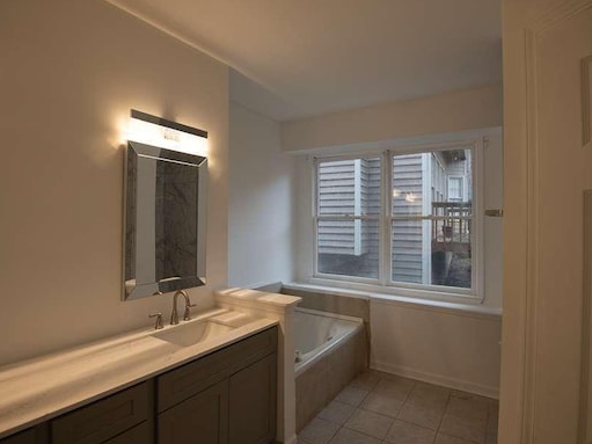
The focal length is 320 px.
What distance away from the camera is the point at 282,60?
94.4 inches

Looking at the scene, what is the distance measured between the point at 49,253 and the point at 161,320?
695 mm

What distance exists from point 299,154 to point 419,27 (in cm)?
225

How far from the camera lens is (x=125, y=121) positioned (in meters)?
1.79

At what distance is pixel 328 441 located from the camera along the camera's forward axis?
2242 mm

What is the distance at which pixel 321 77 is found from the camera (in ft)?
8.81

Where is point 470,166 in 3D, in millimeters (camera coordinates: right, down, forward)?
(1751, -561, 3298)

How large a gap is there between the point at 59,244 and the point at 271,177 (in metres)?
2.46

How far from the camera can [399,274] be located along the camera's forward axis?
3.68m

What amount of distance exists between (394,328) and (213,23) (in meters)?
3.04

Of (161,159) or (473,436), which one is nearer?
(161,159)

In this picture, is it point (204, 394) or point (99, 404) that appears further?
point (204, 394)

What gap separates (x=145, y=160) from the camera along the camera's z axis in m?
1.85

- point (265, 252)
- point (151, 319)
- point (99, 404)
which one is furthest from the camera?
point (265, 252)

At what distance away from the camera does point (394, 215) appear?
3715 mm

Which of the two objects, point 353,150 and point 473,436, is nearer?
point 473,436

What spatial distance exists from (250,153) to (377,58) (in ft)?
5.14

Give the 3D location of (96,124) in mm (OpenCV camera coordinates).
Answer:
(-1053, -513, 1655)

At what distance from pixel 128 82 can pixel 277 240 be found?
2403mm

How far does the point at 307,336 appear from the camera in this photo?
11.5ft

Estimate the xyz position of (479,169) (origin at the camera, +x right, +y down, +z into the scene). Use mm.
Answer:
(1784, -512, 3214)

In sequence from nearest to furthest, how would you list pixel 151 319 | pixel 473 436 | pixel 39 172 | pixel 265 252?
pixel 39 172
pixel 151 319
pixel 473 436
pixel 265 252

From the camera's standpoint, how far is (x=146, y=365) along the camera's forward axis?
140 centimetres
